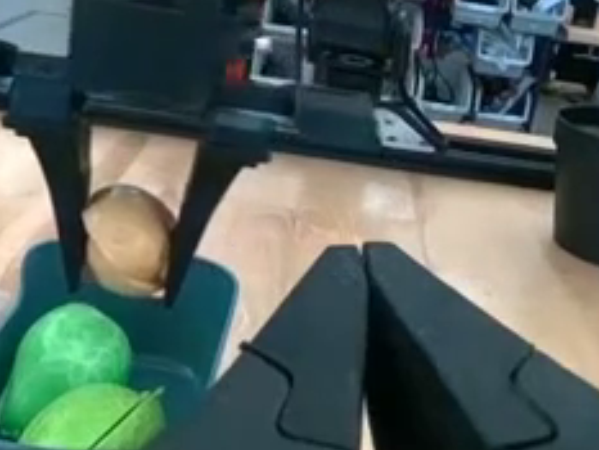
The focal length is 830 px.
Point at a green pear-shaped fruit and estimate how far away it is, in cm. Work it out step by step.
Position in the image: (75, 345)
Opposite edges: (5, 386), (121, 330)
Span in the image = √((121 − 5)² + (386 − 330)²) = 129 px
Physical span ≈ 5.2 cm
Distance from the camera = focal length × physical span ÷ span in the image = 830 × 5.2 ÷ 129 = 33.5 cm
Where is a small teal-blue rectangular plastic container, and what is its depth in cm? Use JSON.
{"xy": [178, 333], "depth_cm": 40.1}
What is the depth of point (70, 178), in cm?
32.7
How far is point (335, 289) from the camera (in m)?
0.088
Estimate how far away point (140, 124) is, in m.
0.750
